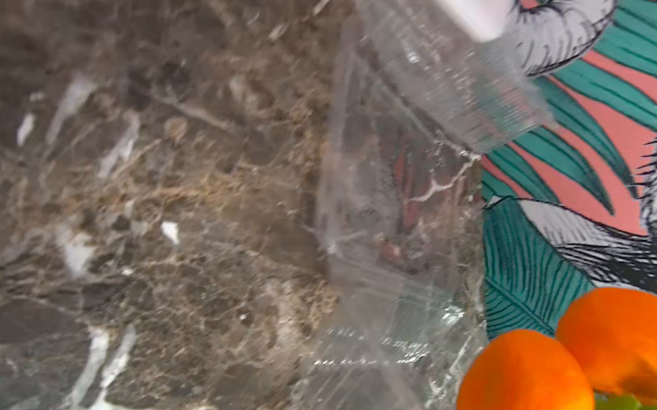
The spot at (166, 267) sits 17.0 cm from the camera.
The camera's distance to the spot at (263, 315) comes out to 20.3 cm.
The extra depth of the spot at (534, 22) over the spot at (226, 242) is 28.9 cm.
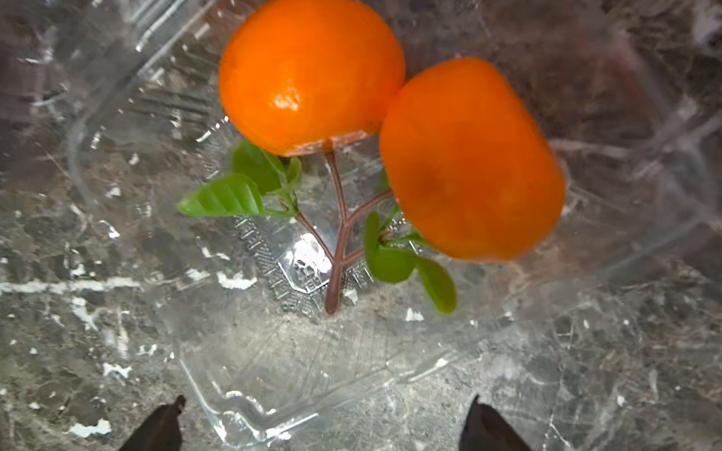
The spot at (668, 249) sits 17.0 cm from the camera.
The camera's distance to the spot at (622, 28) comes out to 15.7 cm.
The extra depth of the spot at (47, 168) over the spot at (409, 14) is 4.8 cm.
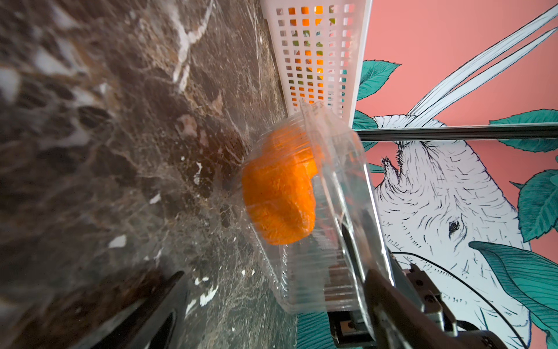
The spot at (289, 87) sits 28.6 cm from the camera.
The camera's distance to the spot at (218, 270) comes out to 14.0 cm.
The extra depth of the spot at (481, 28) over the spot at (117, 169) is 36.4 cm.
